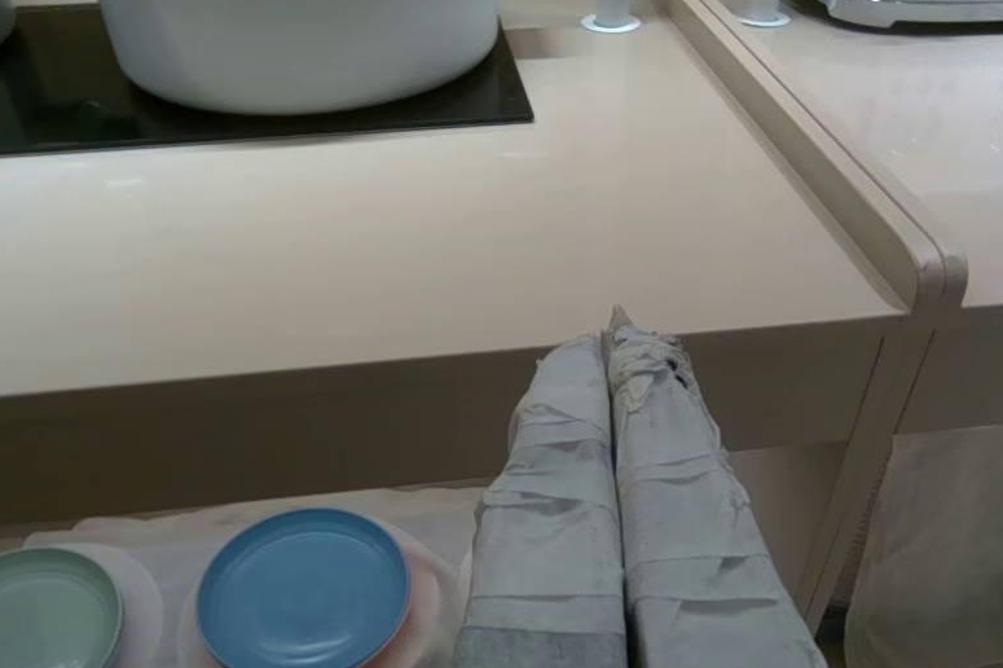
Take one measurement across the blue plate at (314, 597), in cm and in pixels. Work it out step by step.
True span ≈ 19.1 cm
Opposite edges: (198, 597), (408, 597)
Span in the image = 408 − 198 = 210 px
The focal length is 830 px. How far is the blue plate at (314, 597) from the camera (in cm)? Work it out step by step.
Depth = focal length × true span / span in the image = 830 × 19.1 / 210 = 75.5 cm
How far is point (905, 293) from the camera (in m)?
0.432
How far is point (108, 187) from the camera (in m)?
0.537
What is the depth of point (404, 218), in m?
0.506
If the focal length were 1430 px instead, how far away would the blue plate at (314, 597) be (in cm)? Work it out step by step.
Depth = focal length × true span / span in the image = 1430 × 19.1 / 210 = 130.1 cm
